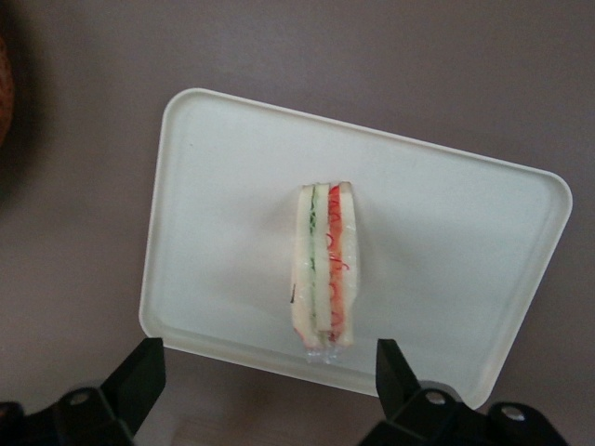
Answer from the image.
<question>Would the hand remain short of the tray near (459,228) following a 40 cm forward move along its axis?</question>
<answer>No.</answer>
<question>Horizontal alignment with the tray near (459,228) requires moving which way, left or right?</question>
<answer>Right.</answer>
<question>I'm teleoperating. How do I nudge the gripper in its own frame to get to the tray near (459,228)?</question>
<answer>16.5 cm right; 2.2 cm up; 18.3 cm forward.</answer>
